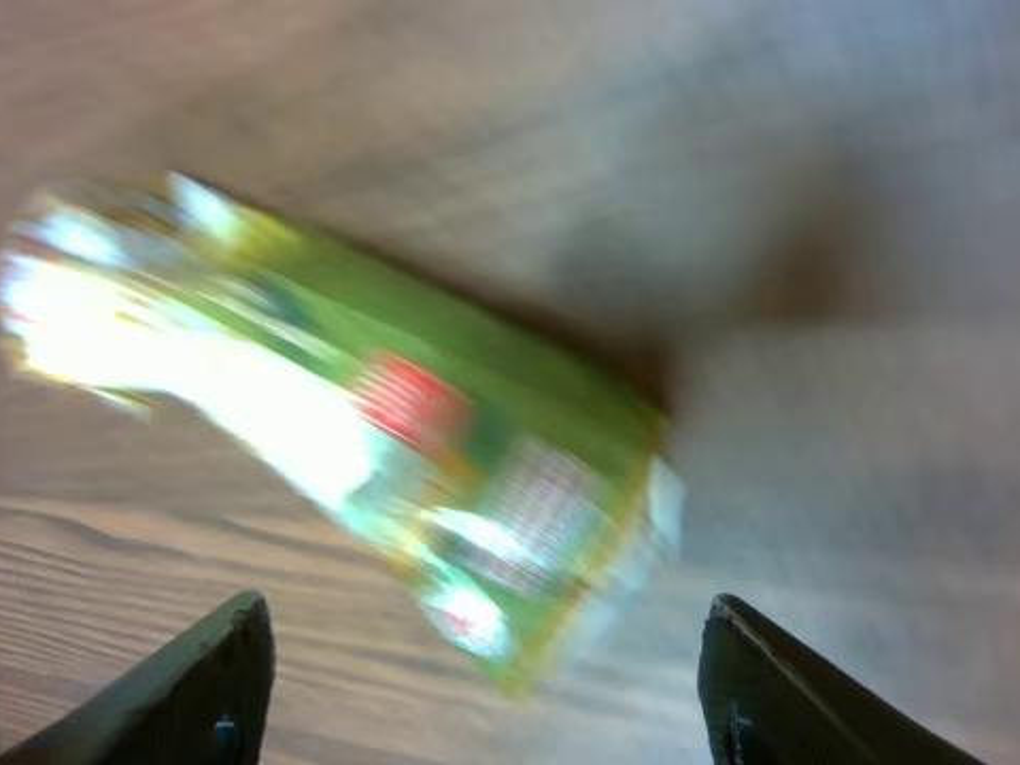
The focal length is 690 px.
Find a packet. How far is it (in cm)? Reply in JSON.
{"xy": [457, 438], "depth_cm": 14.1}
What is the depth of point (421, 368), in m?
0.143
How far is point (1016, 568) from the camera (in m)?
0.125
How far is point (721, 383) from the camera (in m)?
0.135
